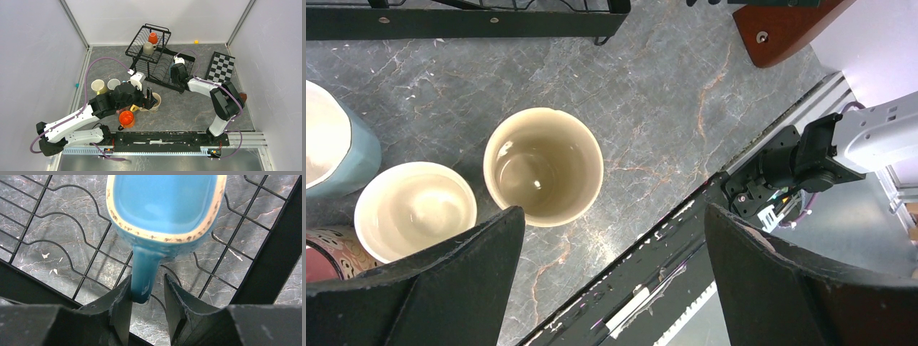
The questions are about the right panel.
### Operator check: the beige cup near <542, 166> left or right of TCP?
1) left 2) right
1) left

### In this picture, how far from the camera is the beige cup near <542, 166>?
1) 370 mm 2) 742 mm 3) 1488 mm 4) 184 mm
1) 370 mm

